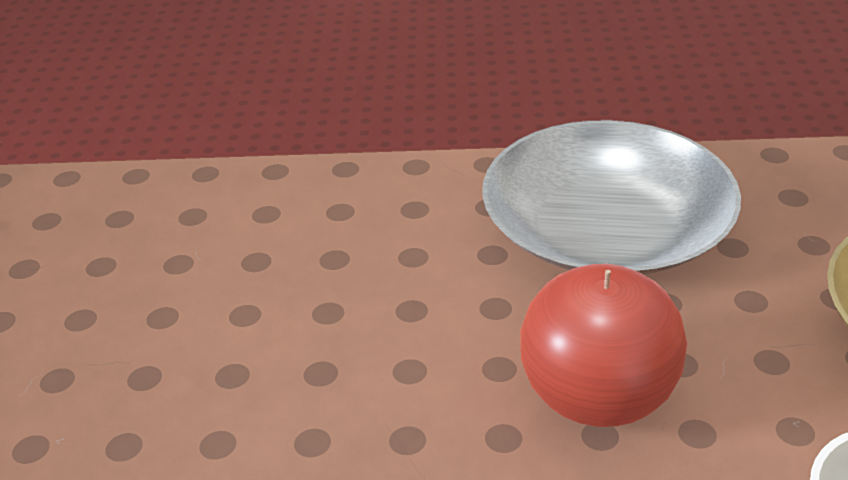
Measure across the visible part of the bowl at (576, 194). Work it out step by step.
True span ≈ 15.7 cm
Endpoints: (483, 188), (740, 205)
Apparent span = √((740 - 483)² + (205 - 188)²) = 258 px
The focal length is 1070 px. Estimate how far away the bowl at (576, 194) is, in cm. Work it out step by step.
Distance from the camera = focal length × true span / apparent span = 1070 × 15.7 / 258 = 65.1 cm
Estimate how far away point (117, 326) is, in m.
0.631
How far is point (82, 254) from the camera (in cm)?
68.6
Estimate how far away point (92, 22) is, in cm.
240.5
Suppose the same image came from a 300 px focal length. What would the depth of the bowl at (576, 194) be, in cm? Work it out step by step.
Distance from the camera = focal length × true span / apparent span = 300 × 15.7 / 258 = 18.3 cm
